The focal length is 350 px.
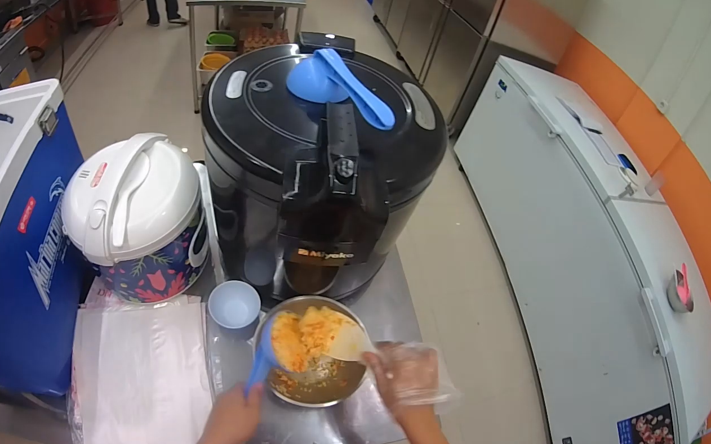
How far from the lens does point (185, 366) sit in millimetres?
518

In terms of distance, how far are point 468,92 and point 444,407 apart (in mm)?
1846

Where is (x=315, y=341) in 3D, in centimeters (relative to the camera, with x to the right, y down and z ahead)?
(-5.6, 17.6, 48.4)

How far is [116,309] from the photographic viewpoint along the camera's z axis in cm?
53.9

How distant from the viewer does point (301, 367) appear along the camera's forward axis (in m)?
0.47

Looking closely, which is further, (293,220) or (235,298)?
(235,298)

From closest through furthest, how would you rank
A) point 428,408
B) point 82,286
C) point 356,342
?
point 428,408 → point 356,342 → point 82,286

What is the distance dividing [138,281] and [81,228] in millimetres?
133

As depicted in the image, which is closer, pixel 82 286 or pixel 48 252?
pixel 48 252

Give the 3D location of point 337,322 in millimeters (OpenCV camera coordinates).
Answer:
(-24, 148, 492)

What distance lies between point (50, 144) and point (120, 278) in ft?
0.86

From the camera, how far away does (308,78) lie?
1.559 feet

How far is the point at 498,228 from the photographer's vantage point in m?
1.86

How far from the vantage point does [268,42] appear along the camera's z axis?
6.369 ft

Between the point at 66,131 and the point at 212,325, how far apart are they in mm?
466

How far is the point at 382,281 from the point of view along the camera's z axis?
78.2 cm

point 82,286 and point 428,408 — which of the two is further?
point 82,286

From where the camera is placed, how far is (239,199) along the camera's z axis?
1.597 ft

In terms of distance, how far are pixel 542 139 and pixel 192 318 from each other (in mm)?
1648

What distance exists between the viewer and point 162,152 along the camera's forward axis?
20.30 inches

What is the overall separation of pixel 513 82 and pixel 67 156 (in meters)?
1.99

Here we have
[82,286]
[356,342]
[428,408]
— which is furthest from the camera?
[82,286]

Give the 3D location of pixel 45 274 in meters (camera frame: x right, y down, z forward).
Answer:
(-0.484, 0.087, 0.376)
